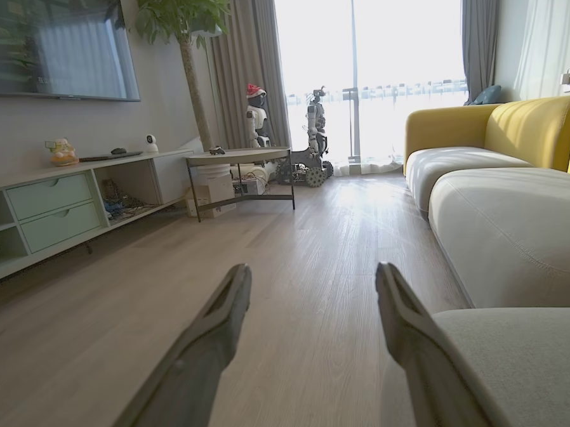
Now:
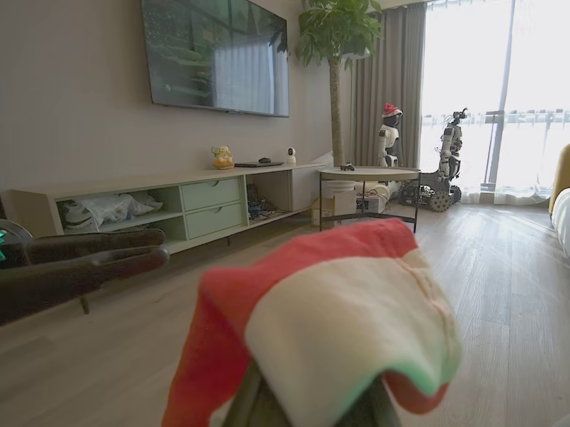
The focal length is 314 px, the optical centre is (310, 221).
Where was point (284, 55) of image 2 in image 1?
[123, 32]
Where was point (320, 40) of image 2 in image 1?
[164, 15]
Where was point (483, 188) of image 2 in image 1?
[351, 161]
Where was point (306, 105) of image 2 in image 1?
[162, 88]
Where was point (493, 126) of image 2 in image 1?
[350, 102]
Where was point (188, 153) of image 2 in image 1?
[11, 153]
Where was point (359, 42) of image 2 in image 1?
[208, 19]
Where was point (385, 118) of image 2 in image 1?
[250, 98]
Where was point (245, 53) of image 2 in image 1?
[75, 30]
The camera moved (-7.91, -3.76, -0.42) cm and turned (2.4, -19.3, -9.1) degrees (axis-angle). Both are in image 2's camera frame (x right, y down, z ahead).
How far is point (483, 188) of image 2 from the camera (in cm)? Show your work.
Match in image 1: (351, 161)
Lens distortion: small
Without the rotation = (351, 161) rotated by (-2.4, 19.3, 9.1) degrees = (476, 186)
Disparity in x = 476 - 483 = -7 px, too small to triangulate
Depth by eye ≈ 343.5 cm
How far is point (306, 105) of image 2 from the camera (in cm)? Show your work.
Match in image 1: (162, 88)
Lens distortion: small
Without the rotation = (162, 88) rotated by (-2.4, 19.3, 9.1) degrees = (297, 102)
Disparity in x = 297 - 306 = -9 px, too small to triangulate
Depth by eye ≈ 290.9 cm
